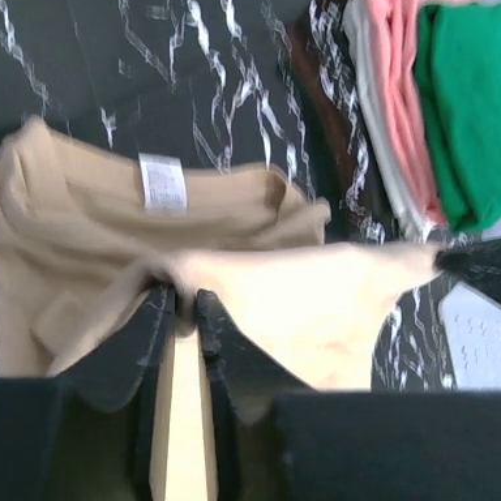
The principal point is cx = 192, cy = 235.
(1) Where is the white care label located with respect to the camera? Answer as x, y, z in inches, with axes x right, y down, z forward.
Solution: -0.6, -0.9, 11.1
